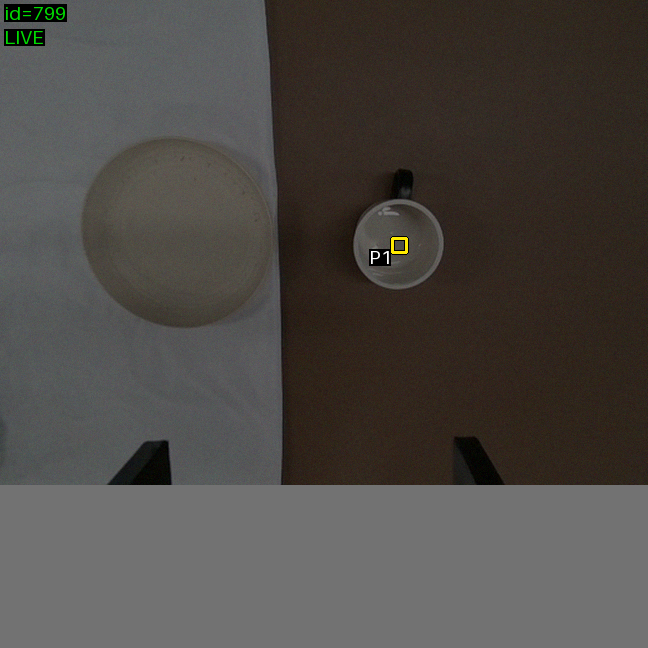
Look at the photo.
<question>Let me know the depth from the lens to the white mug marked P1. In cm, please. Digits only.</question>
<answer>59.1</answer>
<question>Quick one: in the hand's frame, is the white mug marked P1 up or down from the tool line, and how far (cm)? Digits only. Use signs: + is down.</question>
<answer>-4.3</answer>
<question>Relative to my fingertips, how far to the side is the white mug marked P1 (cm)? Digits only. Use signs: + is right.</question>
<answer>8.3</answer>
